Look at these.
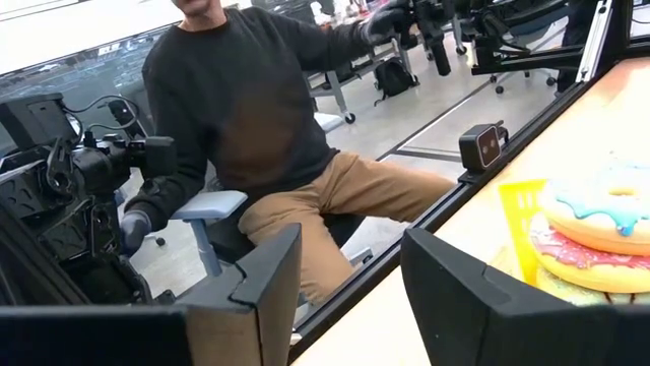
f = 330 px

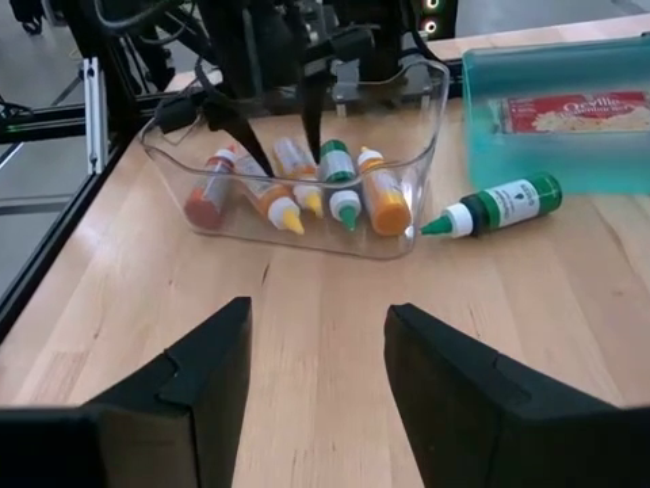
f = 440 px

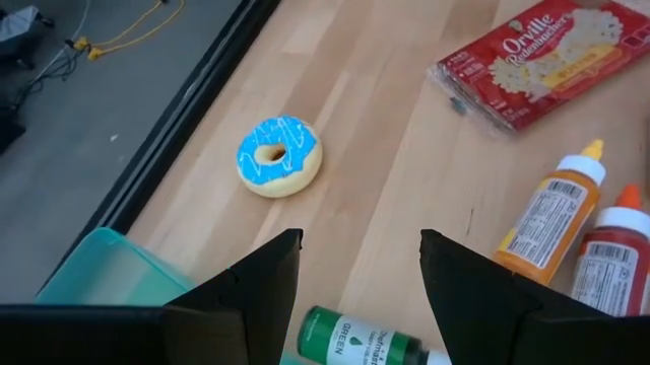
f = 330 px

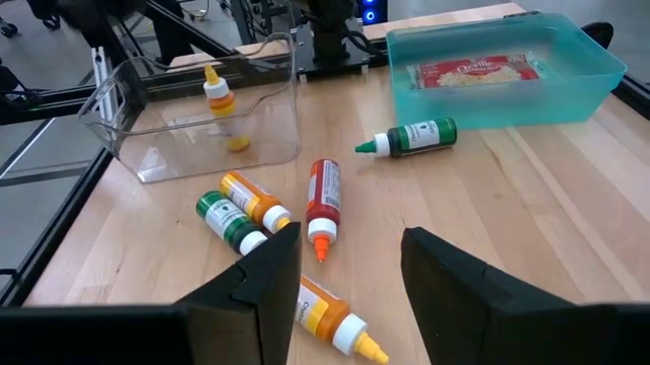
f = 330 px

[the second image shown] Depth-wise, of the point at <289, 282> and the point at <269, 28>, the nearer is the point at <269, 28>.
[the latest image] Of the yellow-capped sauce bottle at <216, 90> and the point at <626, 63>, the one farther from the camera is the point at <626, 63>.
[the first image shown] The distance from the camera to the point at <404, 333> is 270 millimeters.
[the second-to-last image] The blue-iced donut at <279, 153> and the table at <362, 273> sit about 138 millimeters from each other.
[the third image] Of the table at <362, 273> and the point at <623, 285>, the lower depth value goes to the point at <623, 285>.
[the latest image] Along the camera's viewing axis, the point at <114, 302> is 319 millimeters out.
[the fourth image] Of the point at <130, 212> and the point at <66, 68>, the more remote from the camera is the point at <66, 68>.
